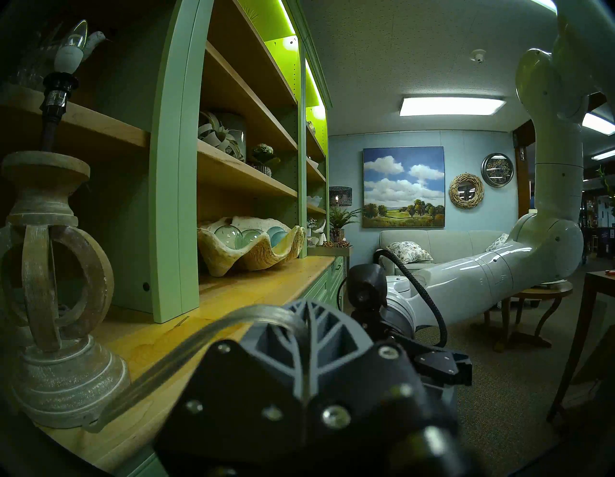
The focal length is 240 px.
Report the depth value at the spot at pixel (332, 173). Give it in meters. Answer in a sentence. -> The depth at the spot at pixel (332, 173) is 3.65 metres.
How far is the spot at pixel (143, 49) to the spot at pixel (514, 348)? Give it in meters. Answer in a sentence. -> The straight-line distance between the spot at pixel (143, 49) and the spot at pixel (514, 348) is 2.50 metres.
Tell me the distance from the camera to the spot at pixel (240, 15). Give it in meters. Answer in a sentence. -> The range from the camera to the spot at pixel (240, 15) is 0.61 metres.
Is the spot at pixel (337, 91) farther from the camera than the spot at pixel (168, 160)? (Y/N) -> Y
how far away is the spot at pixel (143, 49) from the camera in this shot
Give it in meters. Answer in a sentence. -> From where the picture was taken, the spot at pixel (143, 49) is about 0.36 metres away.
